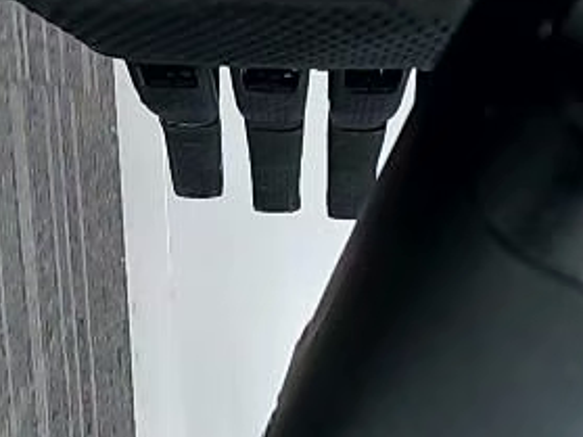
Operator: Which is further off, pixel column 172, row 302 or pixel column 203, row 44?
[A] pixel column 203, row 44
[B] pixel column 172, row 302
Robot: B
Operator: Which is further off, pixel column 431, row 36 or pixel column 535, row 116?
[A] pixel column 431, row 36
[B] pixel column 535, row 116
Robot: A
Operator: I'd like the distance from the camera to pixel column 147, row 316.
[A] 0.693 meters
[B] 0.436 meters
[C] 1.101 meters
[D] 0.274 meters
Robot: A
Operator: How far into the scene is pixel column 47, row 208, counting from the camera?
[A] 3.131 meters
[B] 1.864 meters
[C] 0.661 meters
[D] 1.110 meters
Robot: C
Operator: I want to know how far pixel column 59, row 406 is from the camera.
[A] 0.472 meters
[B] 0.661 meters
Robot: B
